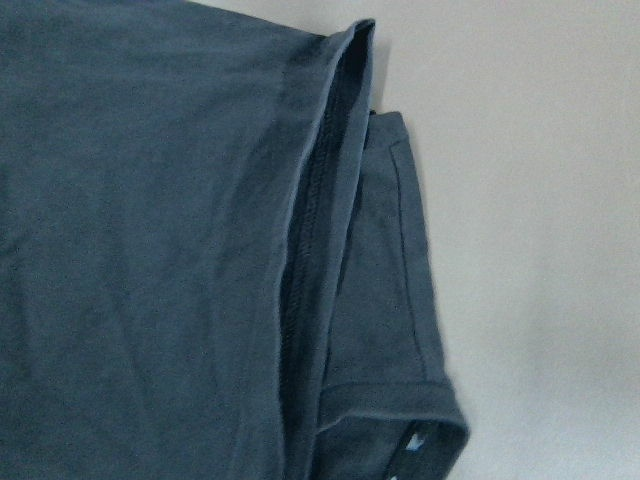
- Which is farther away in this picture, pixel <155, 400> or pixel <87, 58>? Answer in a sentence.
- Of the pair pixel <155, 400> and pixel <87, 58>, the one farther out is pixel <87, 58>.
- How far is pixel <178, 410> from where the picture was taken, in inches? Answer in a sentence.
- Looking through the camera, pixel <178, 410> is about 8.6 inches away.
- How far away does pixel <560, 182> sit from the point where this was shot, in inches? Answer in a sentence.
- Along the camera's viewing axis, pixel <560, 182> is 9.8 inches out.
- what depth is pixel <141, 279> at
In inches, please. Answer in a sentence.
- From the viewpoint of this photo, pixel <141, 279> is 9.3 inches away.
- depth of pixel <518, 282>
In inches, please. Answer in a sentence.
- The distance from the camera to pixel <518, 282> is 9.3 inches.
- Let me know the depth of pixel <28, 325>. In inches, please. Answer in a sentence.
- In camera coordinates, pixel <28, 325> has a depth of 9.0 inches.
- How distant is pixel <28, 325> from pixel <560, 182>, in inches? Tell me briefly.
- Straight-line distance, pixel <560, 182> to pixel <28, 325>: 11.2 inches.
